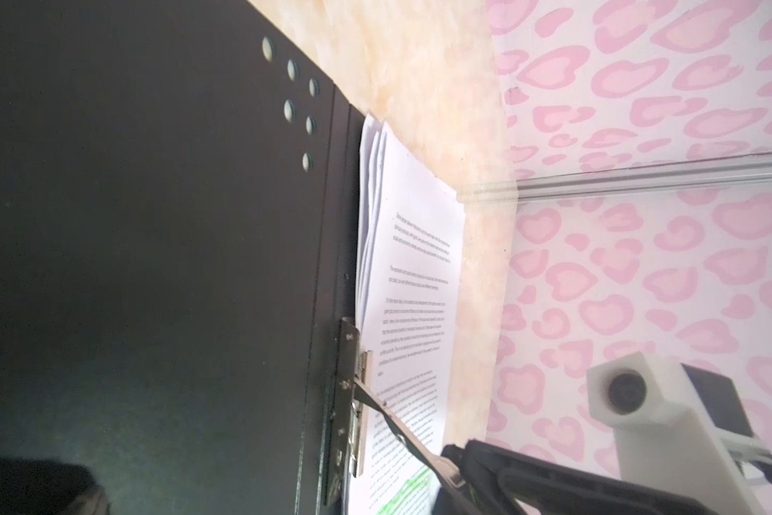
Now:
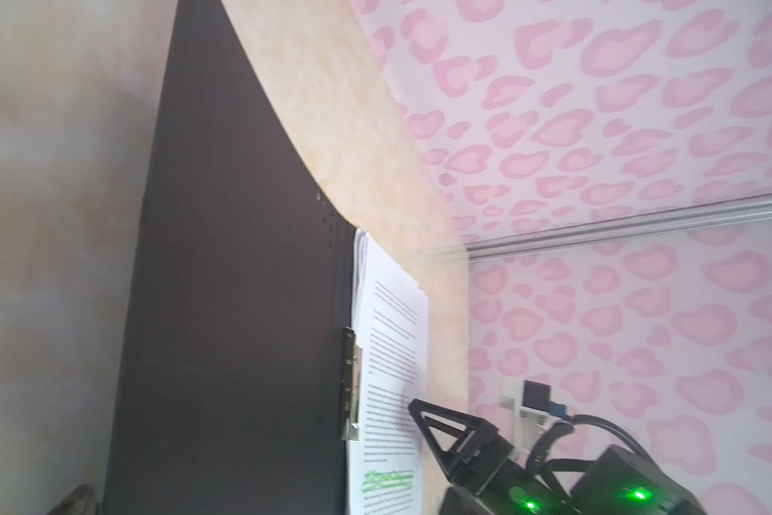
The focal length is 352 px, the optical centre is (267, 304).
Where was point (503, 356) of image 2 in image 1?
[540, 316]
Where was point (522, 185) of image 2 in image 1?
[614, 107]
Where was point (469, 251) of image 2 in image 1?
[519, 190]
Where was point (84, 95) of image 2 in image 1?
out of view
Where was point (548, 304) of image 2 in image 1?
[606, 260]
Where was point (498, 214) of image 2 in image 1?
[568, 145]
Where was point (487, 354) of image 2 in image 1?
[521, 312]
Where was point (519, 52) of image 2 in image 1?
out of view
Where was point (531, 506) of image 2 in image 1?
out of view
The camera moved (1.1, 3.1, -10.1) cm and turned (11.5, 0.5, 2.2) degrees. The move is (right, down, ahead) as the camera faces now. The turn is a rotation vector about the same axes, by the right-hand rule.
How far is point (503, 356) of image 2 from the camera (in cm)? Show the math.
In image 1: (540, 316)
Lens distortion: small
Without the rotation = (540, 316) rotated by (-11.5, -0.5, -2.2) degrees = (543, 377)
Shift in x = 543 - 503 = 40 px
Pixels from centre = 543 - 267 = 276 px
Depth = (focal length × move right - pixels from centre × move ahead) / shift = (352 × 1.1 - 276 × (-10.1)) / 40 = (387.2 - (-2787.6)) / 40 = 3174.8 / 40 = 79.4 cm
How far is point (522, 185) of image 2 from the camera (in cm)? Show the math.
In image 1: (614, 107)
Lens distortion: small, but non-square pixels can throw off triangulation
Estimated depth ≈ 66.7 cm
